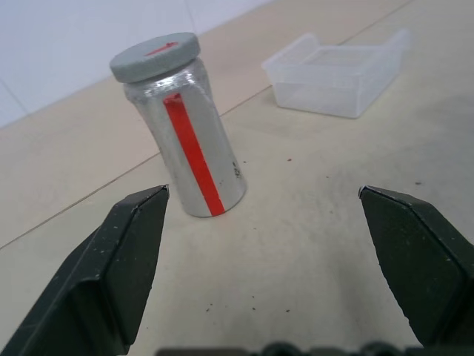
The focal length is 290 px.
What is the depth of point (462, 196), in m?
0.16
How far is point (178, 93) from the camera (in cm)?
16.0
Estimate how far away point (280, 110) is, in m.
0.29
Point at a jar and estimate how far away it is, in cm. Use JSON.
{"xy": [190, 142], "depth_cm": 17.4}
